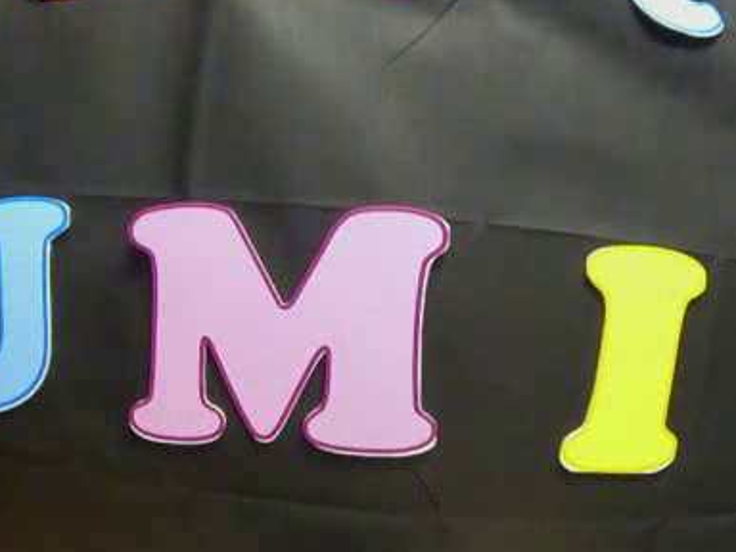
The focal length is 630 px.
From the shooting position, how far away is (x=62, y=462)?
693 mm

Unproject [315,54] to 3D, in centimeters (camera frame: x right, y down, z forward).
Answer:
(-5.8, -31.5, 72.2)

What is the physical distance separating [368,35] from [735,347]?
640 mm

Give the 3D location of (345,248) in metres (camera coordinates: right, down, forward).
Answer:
(-0.024, -0.036, 0.695)

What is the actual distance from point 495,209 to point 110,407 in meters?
0.54

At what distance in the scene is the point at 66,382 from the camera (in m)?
0.70

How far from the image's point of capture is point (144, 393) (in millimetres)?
692

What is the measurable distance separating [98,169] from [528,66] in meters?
0.56

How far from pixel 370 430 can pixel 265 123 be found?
16.87 inches

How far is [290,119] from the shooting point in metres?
0.71

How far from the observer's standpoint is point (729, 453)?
0.68 m

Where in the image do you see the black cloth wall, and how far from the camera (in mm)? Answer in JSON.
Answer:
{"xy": [290, 121], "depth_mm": 713}

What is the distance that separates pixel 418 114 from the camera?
2.354ft

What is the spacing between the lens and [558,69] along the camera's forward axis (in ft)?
2.38

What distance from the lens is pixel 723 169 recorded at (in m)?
0.71
